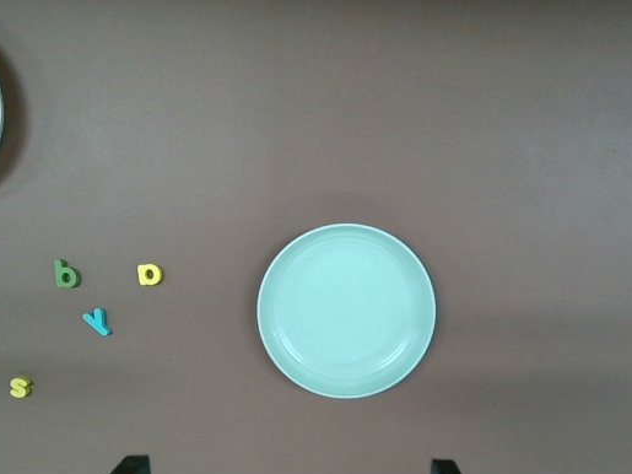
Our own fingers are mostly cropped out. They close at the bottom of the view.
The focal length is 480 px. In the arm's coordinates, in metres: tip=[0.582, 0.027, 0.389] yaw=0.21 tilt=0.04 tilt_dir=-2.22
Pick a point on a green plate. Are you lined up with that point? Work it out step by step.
Green plate: at (346, 310)
Spot straight below the gripper: (323, 301)
Offset right in the picture ≈ 0.027 m
Offset up in the picture ≈ -0.011 m
Picture right, in the arm's axes = (cos(yaw), sin(yaw)) = (cos(0.21), sin(0.21)) = (0.978, 0.208)
Picture up, in the arm's axes = (-sin(yaw), cos(yaw)) = (-0.208, 0.978)
Move = offset right · picture right + offset up · picture up = 0.027 · (0.978, 0.208) + (-0.011) · (-0.208, 0.978) = (0.029, -0.005) m
New position = tip + move = (0.582, 0.027) + (0.029, -0.005) = (0.611, 0.022) m
Length of the move = √(0.029² + (-0.005)²) = 0.029 m
Lined up (within 0.02 m)? 0.029 ≥ 0.02, so no
